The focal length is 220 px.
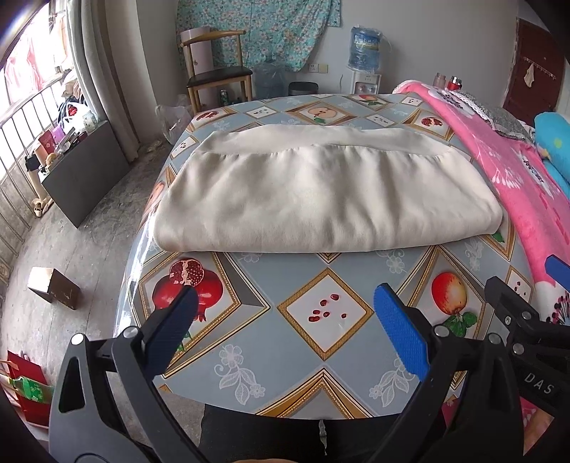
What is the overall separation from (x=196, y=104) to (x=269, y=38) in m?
0.939

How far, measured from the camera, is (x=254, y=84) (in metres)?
1.531

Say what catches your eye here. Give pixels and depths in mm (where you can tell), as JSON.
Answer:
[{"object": "wooden chair", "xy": [217, 71], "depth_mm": 1160}, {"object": "water dispenser", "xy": [365, 57]}, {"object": "cardboard box", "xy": [53, 287]}, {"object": "cream garment", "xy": [320, 192], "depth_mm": 237}, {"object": "table", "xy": [320, 342], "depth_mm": 174}]

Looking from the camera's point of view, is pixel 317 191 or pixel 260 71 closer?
pixel 317 191

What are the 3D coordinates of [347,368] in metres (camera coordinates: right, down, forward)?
(0.054, 0.124, 0.158)

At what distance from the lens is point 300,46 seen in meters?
1.377

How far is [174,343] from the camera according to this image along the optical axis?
0.079 meters

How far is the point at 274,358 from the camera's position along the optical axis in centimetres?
16.7

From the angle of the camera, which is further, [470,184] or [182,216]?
[470,184]

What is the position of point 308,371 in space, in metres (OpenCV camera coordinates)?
(0.019, 0.125, 0.159)

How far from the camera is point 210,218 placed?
0.726ft

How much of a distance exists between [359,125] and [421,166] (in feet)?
0.644

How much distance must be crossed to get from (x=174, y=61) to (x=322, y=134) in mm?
1753

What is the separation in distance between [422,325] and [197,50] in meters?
1.888

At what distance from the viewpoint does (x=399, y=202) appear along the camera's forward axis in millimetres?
239

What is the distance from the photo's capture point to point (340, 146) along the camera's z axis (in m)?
0.297

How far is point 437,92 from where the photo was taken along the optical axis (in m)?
0.572
